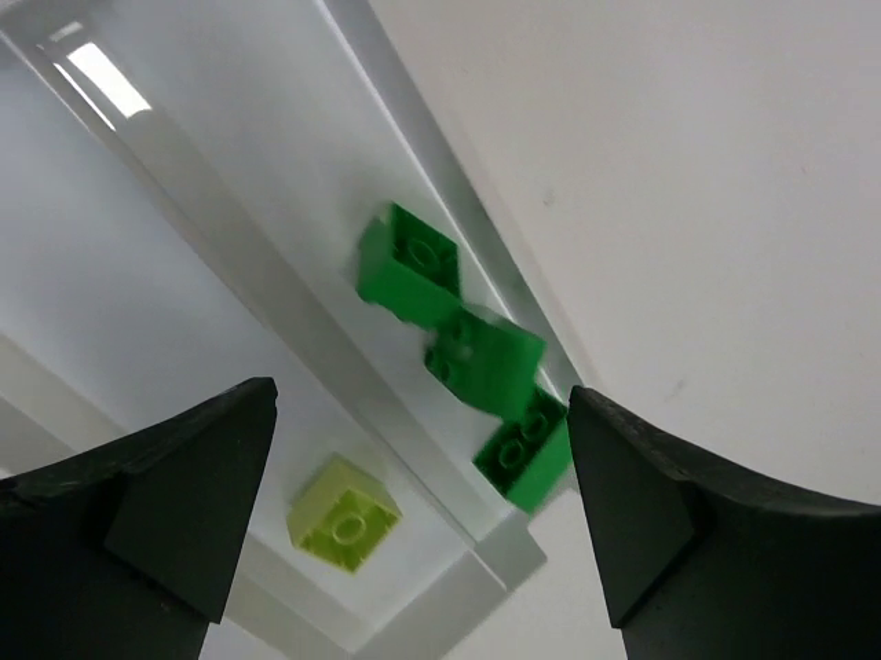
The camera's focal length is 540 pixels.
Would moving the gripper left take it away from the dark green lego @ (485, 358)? yes
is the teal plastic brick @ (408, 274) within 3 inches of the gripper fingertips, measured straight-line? yes
